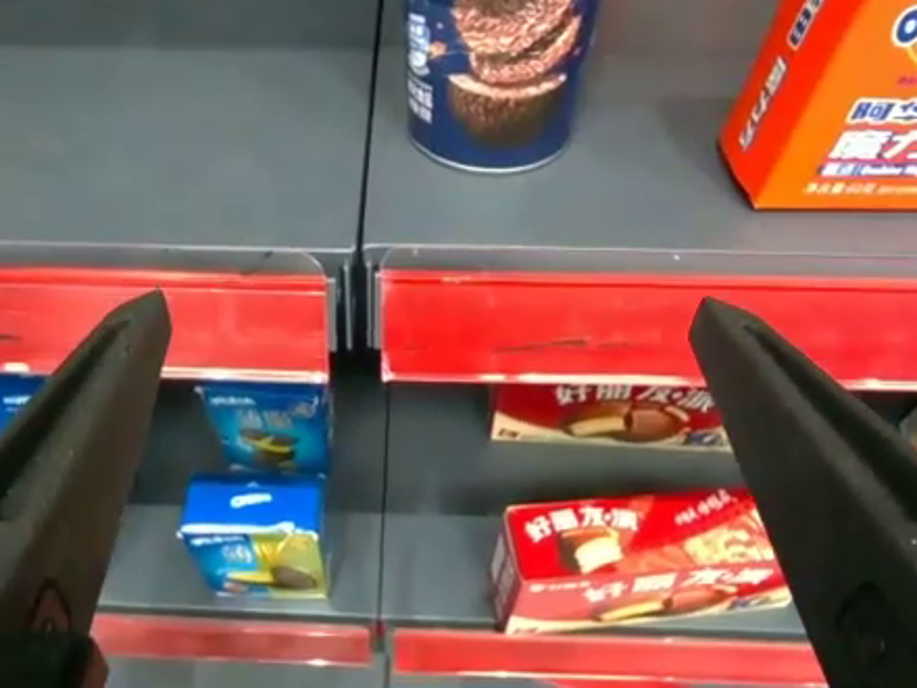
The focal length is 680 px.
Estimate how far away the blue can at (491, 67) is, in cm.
24.6
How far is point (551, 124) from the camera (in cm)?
25.7
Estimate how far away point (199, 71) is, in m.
0.319
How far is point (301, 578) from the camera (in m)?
0.513
